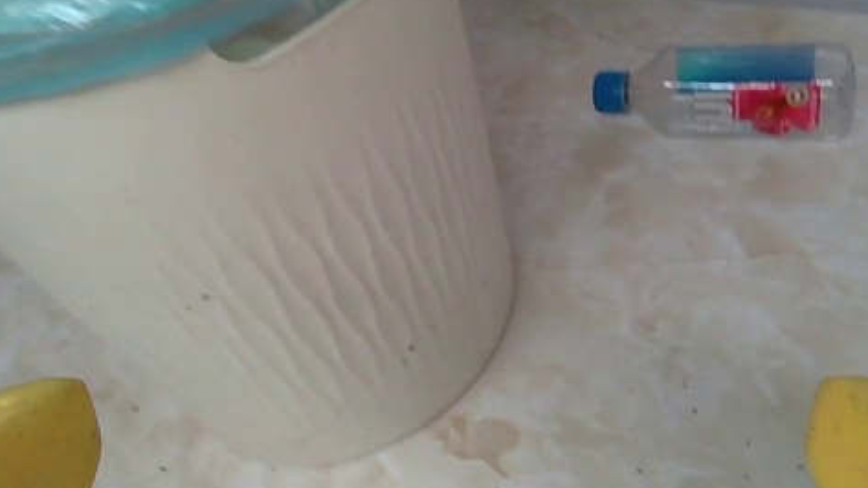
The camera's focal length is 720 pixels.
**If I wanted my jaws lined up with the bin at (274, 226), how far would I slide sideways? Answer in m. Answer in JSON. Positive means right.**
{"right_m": -0.063}

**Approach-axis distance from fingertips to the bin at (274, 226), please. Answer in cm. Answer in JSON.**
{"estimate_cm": 15.5}

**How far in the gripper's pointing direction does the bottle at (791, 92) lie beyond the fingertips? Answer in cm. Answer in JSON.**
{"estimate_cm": 34.2}

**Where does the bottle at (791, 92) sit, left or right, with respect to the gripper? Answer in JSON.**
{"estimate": "right"}

